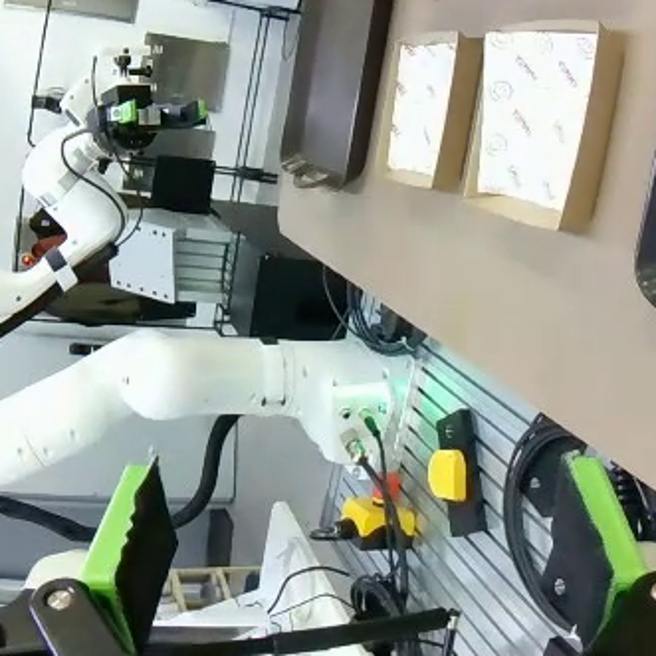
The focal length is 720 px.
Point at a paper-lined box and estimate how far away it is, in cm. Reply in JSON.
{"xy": [433, 86], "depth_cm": 67.6}
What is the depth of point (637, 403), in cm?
42.6
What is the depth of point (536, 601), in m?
0.679
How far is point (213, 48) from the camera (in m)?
4.089
